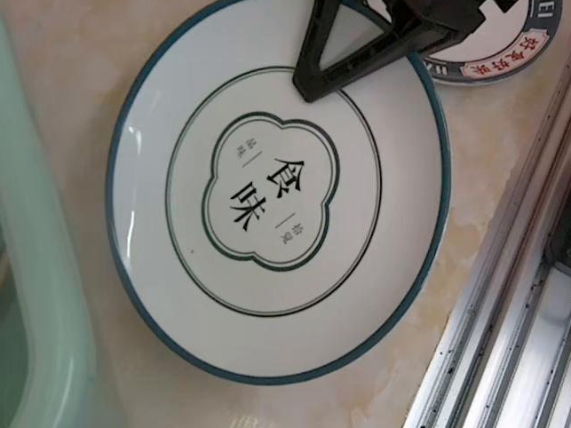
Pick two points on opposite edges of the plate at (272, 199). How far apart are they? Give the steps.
Physical size ≈ 17.5 cm
Opposite edges: (129, 90), (418, 290)
Size in the image = √((418 - 129)² + (290 - 90)²) = 351 px
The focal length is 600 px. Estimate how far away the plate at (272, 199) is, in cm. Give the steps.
Depth = focal length × physical size / size in the image = 600 × 17.5 / 351 = 29.9 cm
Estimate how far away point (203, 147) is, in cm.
30.5
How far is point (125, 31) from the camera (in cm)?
41.8
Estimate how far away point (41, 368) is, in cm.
15.5
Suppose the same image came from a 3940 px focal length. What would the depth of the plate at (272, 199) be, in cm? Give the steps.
Depth = focal length × physical size / size in the image = 3940 × 17.5 / 351 = 196.4 cm
